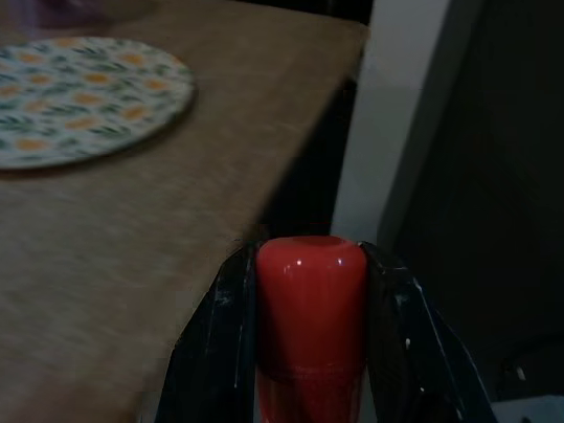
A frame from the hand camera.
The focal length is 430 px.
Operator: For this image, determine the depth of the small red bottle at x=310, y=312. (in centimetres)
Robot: 8.7 cm.
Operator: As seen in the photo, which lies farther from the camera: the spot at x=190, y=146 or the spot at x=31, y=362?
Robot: Farther: the spot at x=190, y=146
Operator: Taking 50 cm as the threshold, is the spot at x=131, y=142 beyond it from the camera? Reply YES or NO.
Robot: NO
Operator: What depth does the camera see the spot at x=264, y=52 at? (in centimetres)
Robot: Approximately 47.7 cm.
